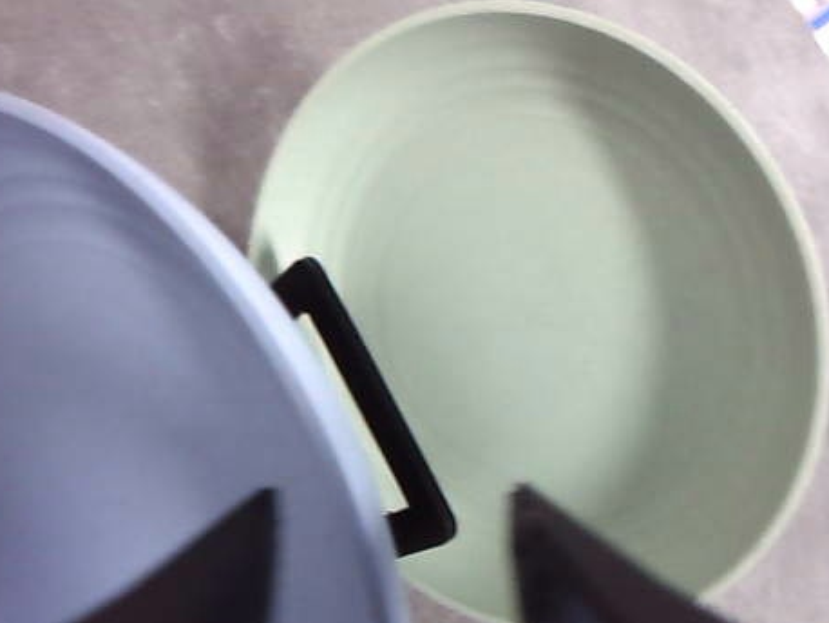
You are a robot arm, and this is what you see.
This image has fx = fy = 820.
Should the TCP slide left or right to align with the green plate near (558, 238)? right
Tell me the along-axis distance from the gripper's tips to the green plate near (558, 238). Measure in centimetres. 16.0 cm
